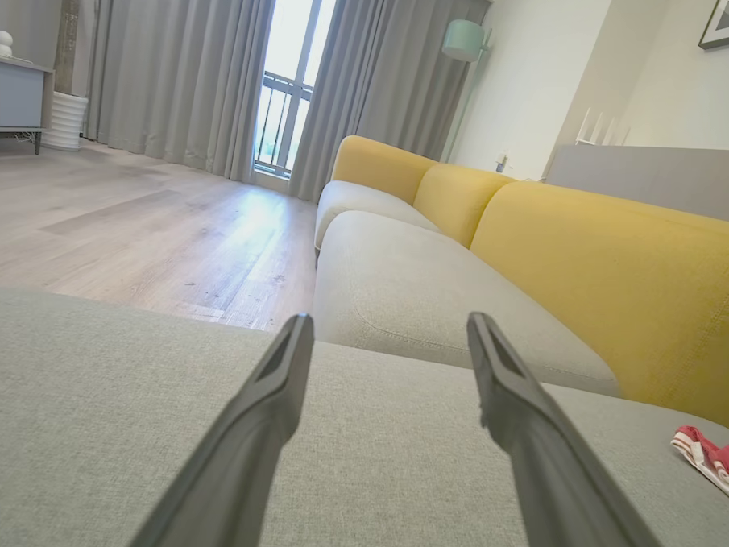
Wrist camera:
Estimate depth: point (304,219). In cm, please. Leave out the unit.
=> 285
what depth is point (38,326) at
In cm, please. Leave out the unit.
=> 33
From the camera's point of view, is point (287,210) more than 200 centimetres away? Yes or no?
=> yes
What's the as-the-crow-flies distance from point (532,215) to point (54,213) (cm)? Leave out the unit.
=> 180
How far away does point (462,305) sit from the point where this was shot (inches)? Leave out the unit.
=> 30
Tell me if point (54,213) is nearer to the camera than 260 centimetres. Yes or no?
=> yes
